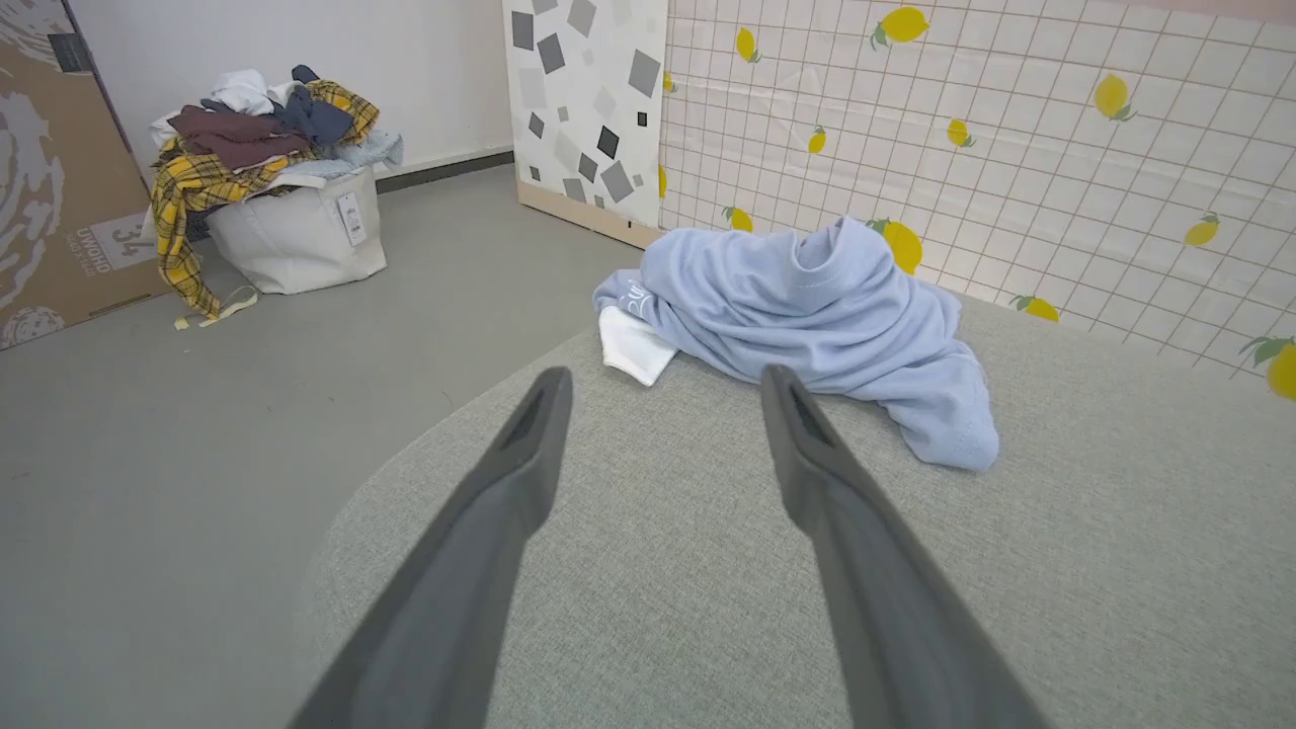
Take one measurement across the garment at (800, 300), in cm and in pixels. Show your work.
Real size ≈ 22.7 cm
Endpoints: (660, 239), (983, 381)
Size in the image = √((983 − 660)² + (381 − 239)²) = 353 px
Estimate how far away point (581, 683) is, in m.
0.190
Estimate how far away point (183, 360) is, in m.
0.948
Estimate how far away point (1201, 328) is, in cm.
71.2
